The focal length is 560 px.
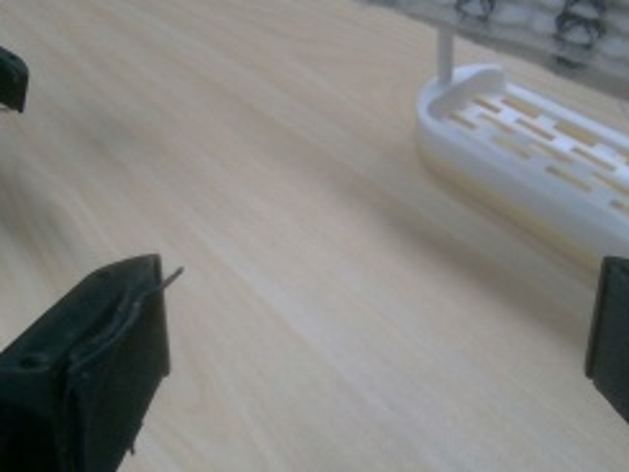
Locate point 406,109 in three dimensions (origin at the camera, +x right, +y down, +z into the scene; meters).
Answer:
(0.051, -0.070, 0.309)

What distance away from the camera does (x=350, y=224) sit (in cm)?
25.5

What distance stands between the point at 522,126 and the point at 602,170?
44mm

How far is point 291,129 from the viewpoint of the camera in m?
0.309

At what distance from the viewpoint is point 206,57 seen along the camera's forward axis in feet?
1.226

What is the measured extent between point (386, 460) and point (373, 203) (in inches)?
4.73

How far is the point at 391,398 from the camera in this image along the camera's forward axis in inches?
7.68

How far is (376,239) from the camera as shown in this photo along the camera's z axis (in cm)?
24.7

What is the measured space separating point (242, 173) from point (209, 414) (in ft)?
0.431

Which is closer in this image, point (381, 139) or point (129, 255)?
point (129, 255)

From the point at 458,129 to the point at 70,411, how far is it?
0.239m

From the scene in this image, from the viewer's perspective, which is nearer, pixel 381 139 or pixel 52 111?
pixel 381 139

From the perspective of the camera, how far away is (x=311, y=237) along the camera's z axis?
0.252 metres

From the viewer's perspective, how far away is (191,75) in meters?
0.361

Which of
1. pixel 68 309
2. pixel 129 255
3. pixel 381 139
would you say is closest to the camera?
pixel 68 309

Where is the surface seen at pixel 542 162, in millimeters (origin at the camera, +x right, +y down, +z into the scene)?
(103, -33, 249)

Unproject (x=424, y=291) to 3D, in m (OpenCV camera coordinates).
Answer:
(0.045, 0.022, 0.224)

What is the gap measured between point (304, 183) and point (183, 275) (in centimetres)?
7.5

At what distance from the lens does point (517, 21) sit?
18.5 centimetres

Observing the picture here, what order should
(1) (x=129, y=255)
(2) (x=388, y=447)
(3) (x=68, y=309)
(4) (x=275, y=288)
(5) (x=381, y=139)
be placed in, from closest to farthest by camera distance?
(3) (x=68, y=309)
(2) (x=388, y=447)
(4) (x=275, y=288)
(1) (x=129, y=255)
(5) (x=381, y=139)

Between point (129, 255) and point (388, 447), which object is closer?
point (388, 447)

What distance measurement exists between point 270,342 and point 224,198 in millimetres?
89

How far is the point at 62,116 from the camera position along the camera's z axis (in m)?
0.347
